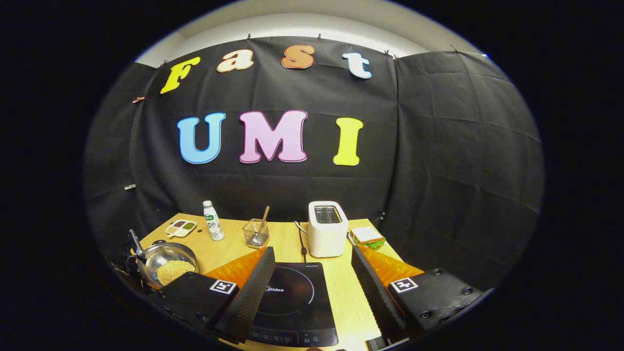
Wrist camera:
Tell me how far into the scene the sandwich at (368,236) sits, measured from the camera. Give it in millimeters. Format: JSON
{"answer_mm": 525}

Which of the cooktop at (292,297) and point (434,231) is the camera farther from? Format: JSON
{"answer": "point (434,231)"}

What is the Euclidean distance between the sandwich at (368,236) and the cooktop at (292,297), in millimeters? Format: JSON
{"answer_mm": 370}

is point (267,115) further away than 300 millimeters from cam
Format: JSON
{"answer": true}

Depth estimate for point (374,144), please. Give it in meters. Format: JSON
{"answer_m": 0.891}

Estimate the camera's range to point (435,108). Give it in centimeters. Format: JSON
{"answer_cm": 61.9}

